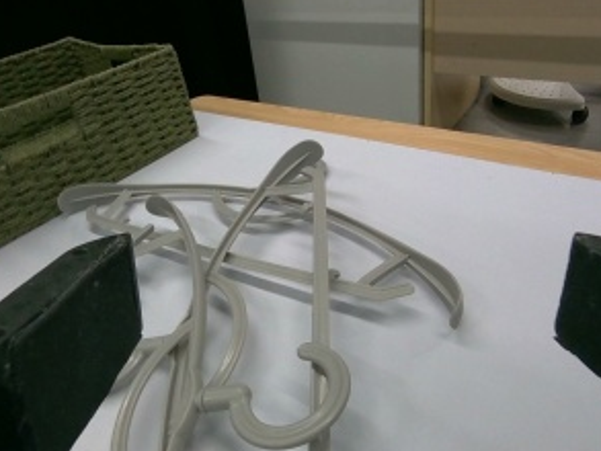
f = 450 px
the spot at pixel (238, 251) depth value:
39.3 centimetres
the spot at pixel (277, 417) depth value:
26.1 centimetres
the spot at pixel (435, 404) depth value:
25.2 centimetres
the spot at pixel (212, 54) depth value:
157.2 centimetres
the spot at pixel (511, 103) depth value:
191.0 centimetres
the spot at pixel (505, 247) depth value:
34.7 centimetres
